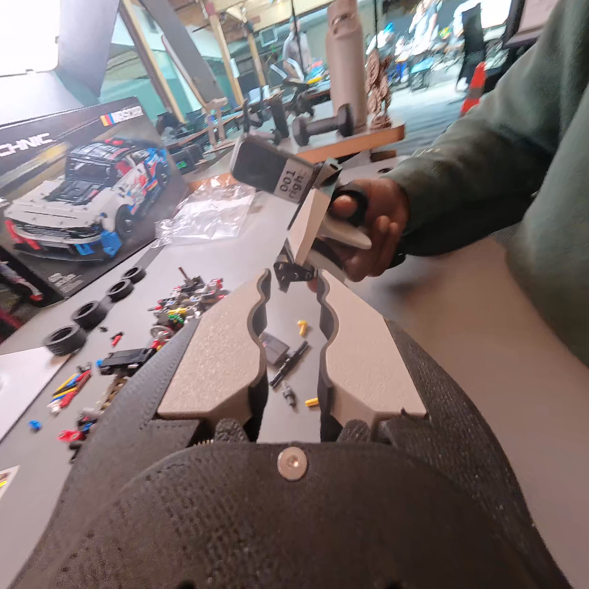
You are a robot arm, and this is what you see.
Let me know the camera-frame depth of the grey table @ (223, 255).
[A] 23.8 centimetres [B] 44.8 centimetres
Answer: B
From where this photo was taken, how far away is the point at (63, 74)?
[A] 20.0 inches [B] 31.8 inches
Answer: A
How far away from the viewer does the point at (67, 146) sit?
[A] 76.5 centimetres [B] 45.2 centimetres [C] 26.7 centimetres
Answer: B
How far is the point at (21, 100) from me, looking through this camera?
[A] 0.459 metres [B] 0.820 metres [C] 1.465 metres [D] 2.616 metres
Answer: A
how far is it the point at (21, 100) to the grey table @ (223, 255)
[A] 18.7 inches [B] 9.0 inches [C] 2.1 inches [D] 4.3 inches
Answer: A
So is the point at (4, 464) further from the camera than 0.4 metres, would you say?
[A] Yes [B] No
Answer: B
